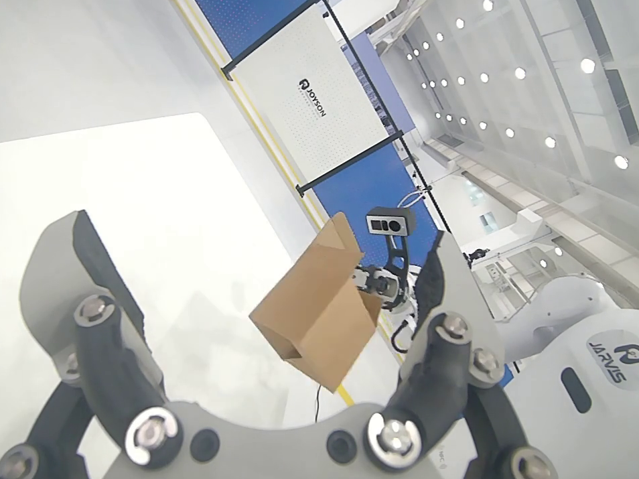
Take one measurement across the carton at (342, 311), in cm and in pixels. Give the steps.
Actual size ~ 10.8 cm
Endpoints: (291, 268), (371, 335)
Apparent size = sqrt((371 - 291)**2 + (335 - 268)**2) = 104 px
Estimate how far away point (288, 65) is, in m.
3.053
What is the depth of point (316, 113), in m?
3.141
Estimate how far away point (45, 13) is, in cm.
140.3
